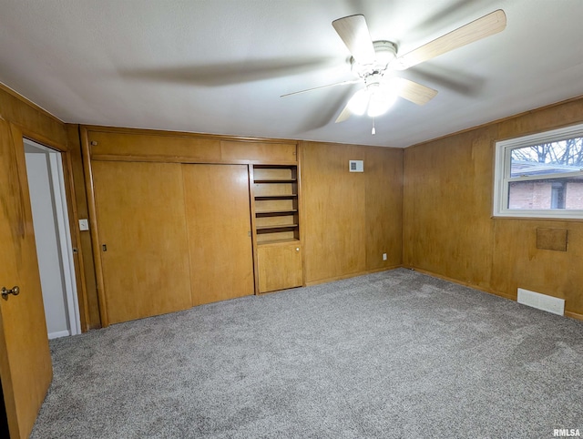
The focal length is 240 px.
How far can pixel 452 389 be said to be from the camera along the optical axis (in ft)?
5.43

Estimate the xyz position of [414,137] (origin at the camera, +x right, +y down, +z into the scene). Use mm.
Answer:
(1879, -1255, 3611)

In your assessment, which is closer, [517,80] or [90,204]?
[517,80]

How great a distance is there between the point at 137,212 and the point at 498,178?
453cm

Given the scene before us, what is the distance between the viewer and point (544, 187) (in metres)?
2.71

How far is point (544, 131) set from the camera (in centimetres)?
261

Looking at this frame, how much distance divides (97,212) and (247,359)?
231cm

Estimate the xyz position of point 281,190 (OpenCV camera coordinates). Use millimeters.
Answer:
(-168, -460, 3805)

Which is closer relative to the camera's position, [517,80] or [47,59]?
[47,59]

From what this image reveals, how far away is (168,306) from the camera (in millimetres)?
3018

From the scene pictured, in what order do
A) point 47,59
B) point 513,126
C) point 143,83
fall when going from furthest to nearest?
point 513,126
point 143,83
point 47,59

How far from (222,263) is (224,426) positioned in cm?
203

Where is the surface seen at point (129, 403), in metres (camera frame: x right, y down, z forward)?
(-1.13, 1.28, 1.65)

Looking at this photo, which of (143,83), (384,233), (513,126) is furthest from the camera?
(384,233)

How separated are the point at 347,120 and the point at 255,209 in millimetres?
1751

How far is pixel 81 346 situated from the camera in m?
2.35

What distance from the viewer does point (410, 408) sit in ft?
4.99

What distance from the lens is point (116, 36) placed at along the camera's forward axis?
1265 mm

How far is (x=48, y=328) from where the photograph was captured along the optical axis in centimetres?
252

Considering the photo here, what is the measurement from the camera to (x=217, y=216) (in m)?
3.23

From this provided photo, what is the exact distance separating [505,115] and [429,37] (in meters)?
2.20

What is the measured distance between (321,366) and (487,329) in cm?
176

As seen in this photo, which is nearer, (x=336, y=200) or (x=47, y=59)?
(x=47, y=59)
